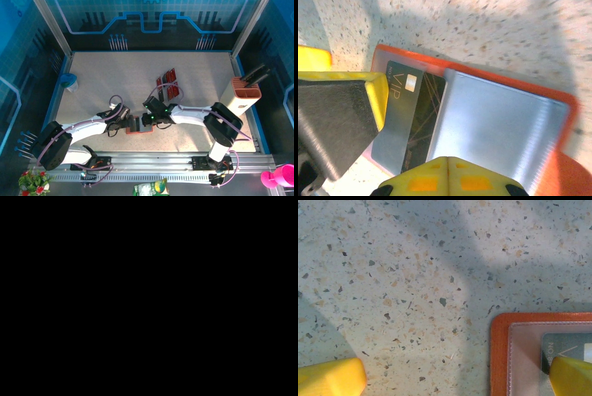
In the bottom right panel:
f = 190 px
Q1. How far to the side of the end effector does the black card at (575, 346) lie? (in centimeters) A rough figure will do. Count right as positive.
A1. 7

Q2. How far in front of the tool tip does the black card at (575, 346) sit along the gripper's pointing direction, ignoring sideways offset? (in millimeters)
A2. 13

